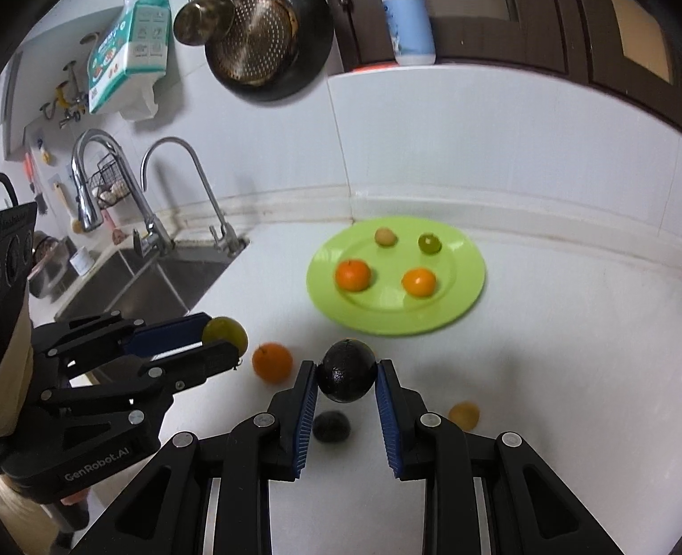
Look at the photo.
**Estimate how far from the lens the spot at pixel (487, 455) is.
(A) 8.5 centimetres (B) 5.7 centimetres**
B

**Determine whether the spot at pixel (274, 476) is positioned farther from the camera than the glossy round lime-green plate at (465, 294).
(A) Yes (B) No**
B

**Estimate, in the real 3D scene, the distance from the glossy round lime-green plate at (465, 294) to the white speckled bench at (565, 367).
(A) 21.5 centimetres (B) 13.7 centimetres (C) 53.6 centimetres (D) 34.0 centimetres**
B

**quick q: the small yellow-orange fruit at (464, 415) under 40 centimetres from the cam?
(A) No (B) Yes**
B

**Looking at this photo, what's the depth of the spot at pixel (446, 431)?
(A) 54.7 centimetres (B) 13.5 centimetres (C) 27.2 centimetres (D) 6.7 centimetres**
D

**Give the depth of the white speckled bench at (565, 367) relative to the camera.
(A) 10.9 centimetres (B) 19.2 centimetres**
B

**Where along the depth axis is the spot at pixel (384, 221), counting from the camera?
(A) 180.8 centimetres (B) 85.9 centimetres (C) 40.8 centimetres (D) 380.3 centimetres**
C

